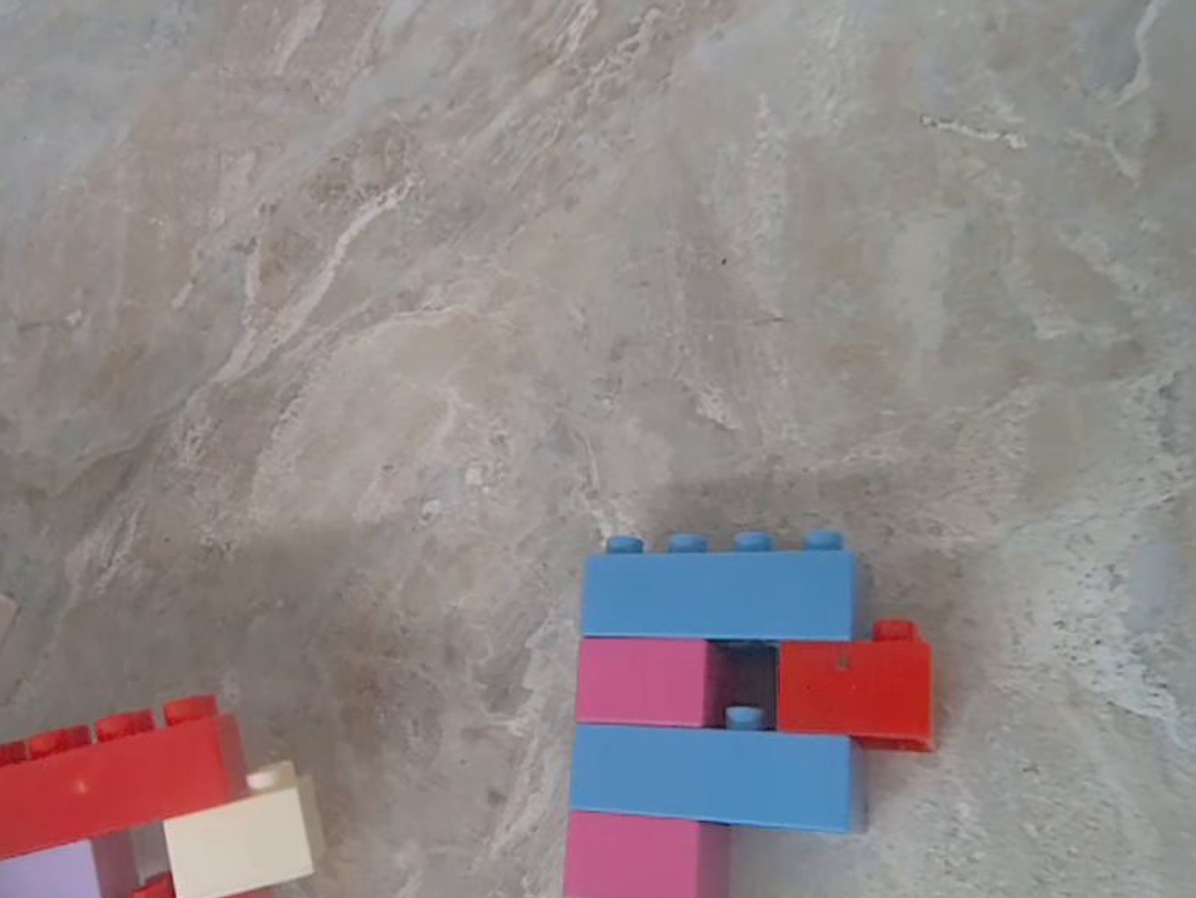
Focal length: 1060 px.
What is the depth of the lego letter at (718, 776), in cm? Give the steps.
Real span ≈ 6.4 cm
Edges: (573, 766), (857, 787)
Span in the image = √((857 − 573)² + (787 − 766)²) = 285 px
Depth = focal length × real span ÷ span in the image = 1060 × 6.4 ÷ 285 = 23.8 cm
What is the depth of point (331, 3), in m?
0.389
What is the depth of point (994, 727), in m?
0.244
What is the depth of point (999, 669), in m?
0.246
